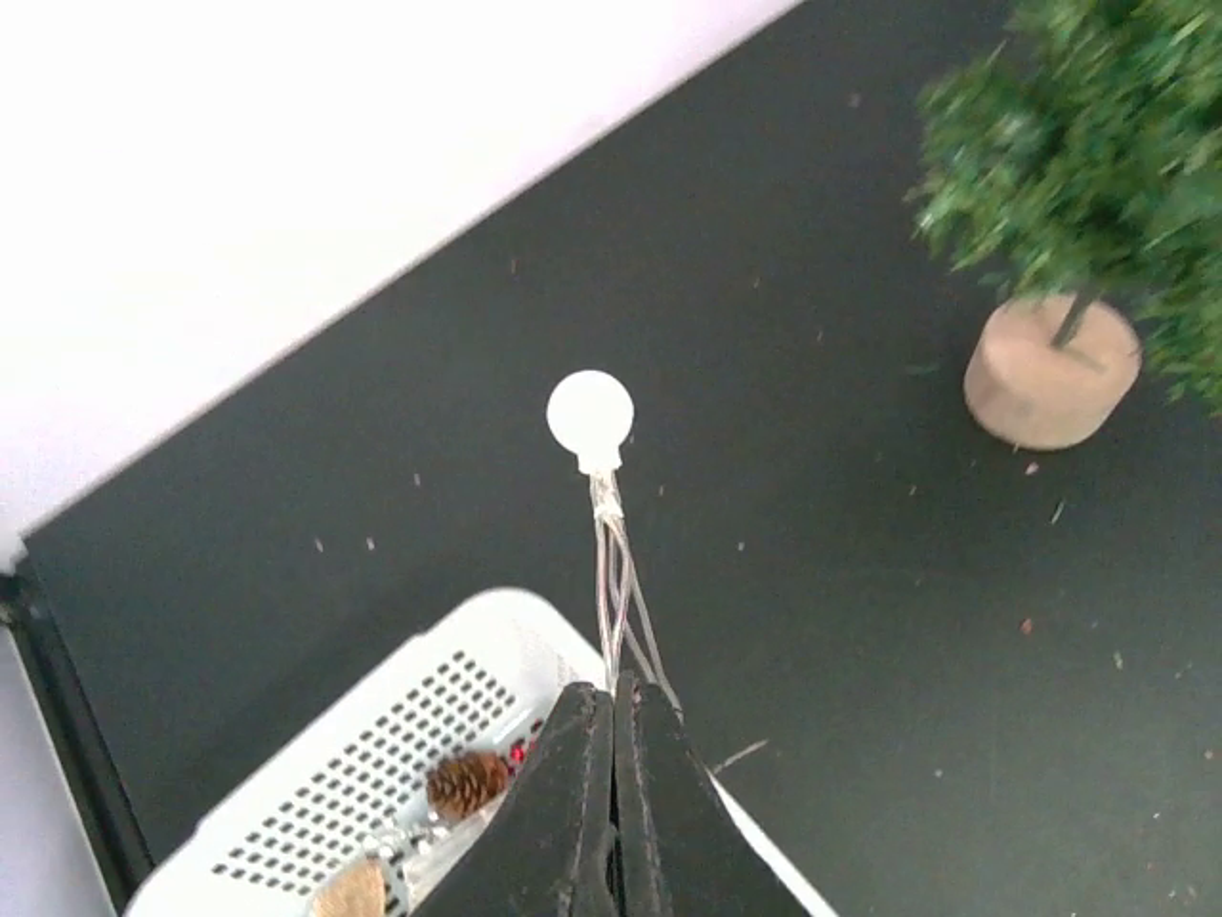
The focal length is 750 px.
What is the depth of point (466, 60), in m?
0.566
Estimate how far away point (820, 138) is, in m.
0.658
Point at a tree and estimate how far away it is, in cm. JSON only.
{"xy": [1072, 153], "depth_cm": 30.8}
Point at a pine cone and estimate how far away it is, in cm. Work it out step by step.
Pixel: (472, 778)
Edge pixels: (430, 805), (500, 758)
Size in pixels = √((500 − 430)² + (805 − 758)²) = 84 px
Physical size ≈ 4.7 cm
Distance = focal length × physical size / size in pixels = 750 × 4.7 / 84 = 42.0 cm
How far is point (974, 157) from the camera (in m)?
0.345
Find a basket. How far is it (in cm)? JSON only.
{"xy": [482, 679], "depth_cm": 42.9}
